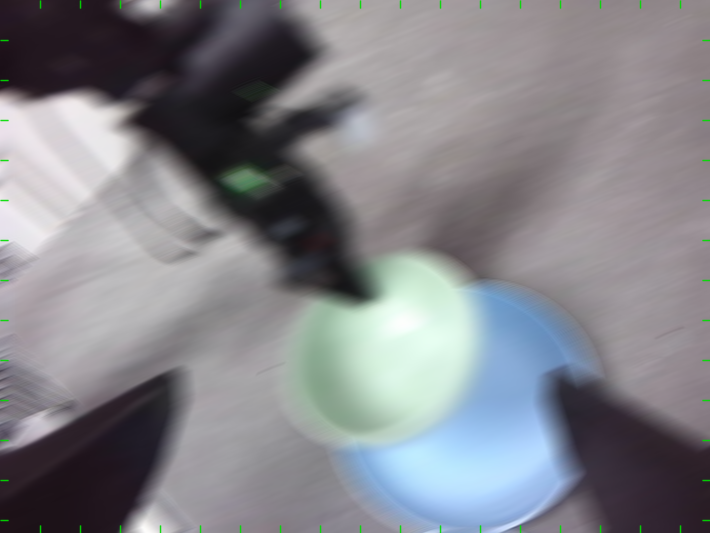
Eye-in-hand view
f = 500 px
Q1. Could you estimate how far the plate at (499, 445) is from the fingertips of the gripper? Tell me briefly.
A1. Estimated at 0.291m.

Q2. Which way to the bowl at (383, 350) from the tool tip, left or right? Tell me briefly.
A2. Going by the photo, right.

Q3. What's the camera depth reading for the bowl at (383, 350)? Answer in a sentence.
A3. It's 0.370m away.

